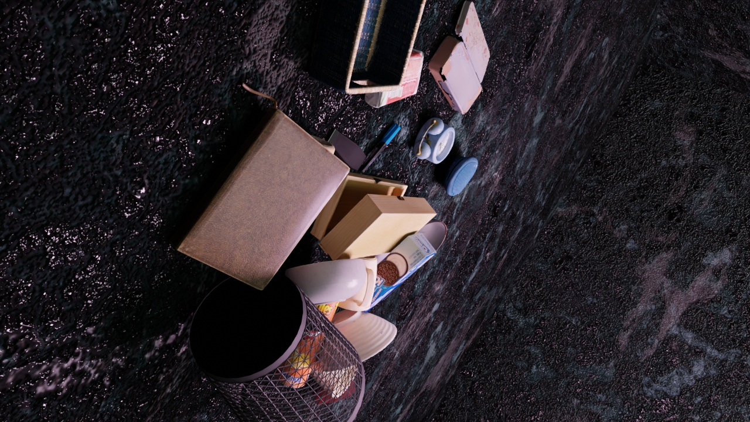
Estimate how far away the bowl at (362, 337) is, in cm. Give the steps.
Opposite edges: (342, 309), (376, 354)
Physical span across the view ~ 11.0 cm
Span in pixels = sqrt((376 - 342)**2 + (354 - 309)**2) = 56 px
Focal length ~ 540 px
Distance = focal length * physical span / span in pixels = 540 * 11.0 / 56 = 106.1 cm
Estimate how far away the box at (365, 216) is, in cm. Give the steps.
Opposite edges: (330, 258), (404, 184)
Physical span across the view ~ 19.5 cm
Span in pixels = sqrt((404 - 330)**2 + (258 - 184)**2) = 105 px
Distance = focal length * physical span / span in pixels = 540 * 19.5 / 105 = 100.3 cm
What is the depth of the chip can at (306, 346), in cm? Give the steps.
Opposite edges: (335, 303), (287, 386)
Physical span across the view ~ 17.9 cm
Span in pixels = sqrt((335 - 287)**2 + (386 - 303)**2) = 96 px
Distance = focal length * physical span / span in pixels = 540 * 17.9 / 96 = 100.7 cm
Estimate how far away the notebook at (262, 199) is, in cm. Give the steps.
Opposite edges: (274, 97), (197, 261)
Physical span across the view ~ 22.9 cm
Span in pixels = sqrt((274 - 197)**2 + (261 - 97)**2) = 181 px
Distance = focal length * physical span / span in pixels = 540 * 22.9 / 181 = 68.3 cm
